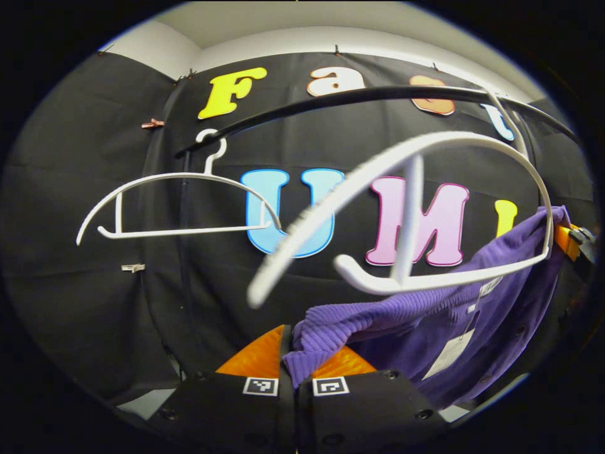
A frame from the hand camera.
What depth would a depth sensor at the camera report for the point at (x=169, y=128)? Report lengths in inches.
Approx. 29.0 in
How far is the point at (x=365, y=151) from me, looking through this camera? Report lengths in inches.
Approx. 22.6 in
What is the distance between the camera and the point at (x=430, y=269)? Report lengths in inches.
Approx. 21.4 in
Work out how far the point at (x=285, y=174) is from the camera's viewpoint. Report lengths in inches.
Approx. 24.1 in
